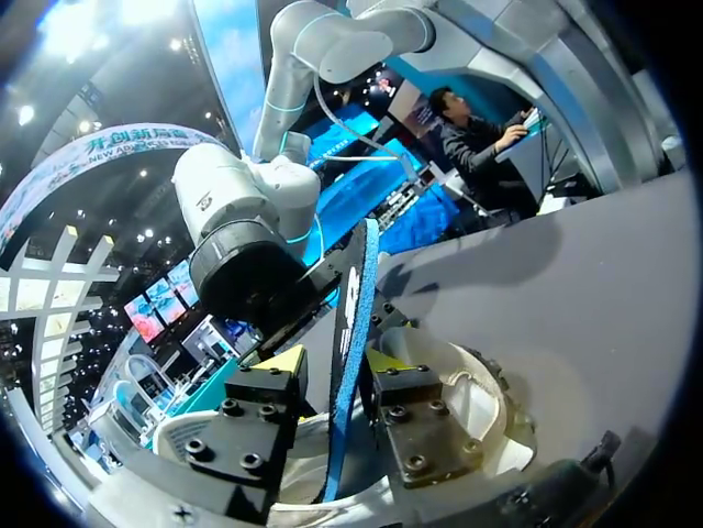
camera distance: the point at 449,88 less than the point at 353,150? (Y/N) Y
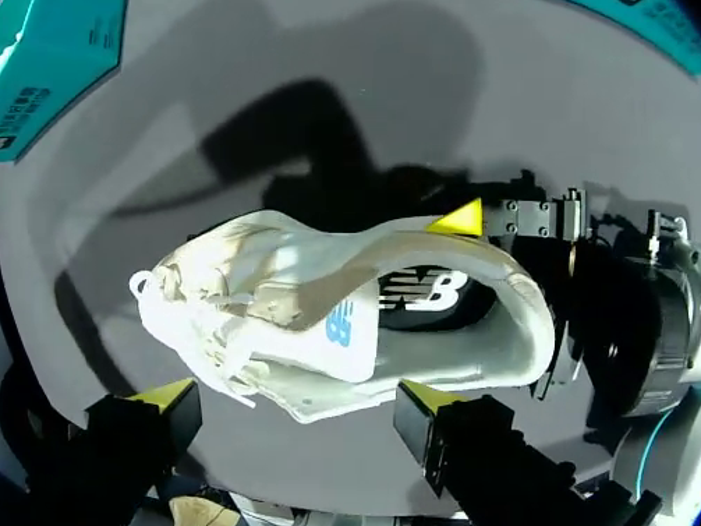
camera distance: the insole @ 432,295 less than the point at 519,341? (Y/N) N
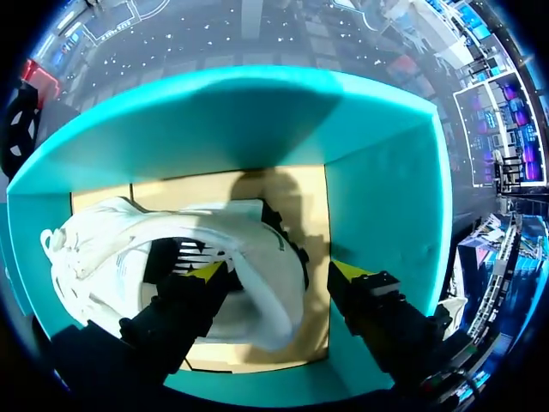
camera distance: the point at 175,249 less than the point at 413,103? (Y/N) N
